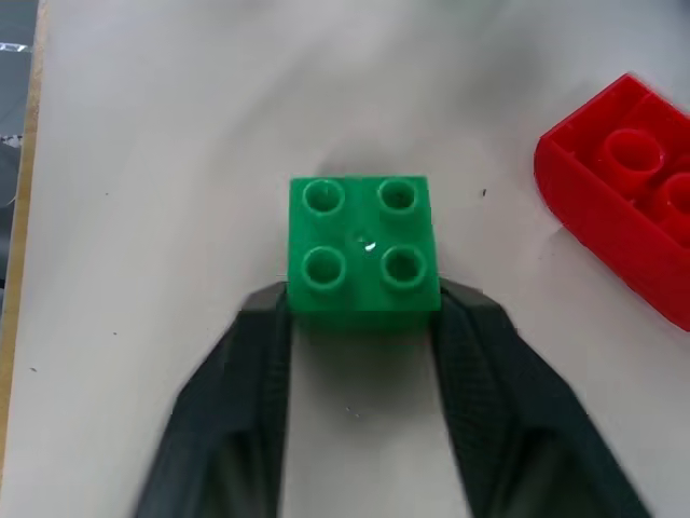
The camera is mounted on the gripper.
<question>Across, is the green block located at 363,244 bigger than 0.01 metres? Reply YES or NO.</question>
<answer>YES.</answer>
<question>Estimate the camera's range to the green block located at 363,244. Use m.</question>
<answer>Approx. 0.087 metres.</answer>
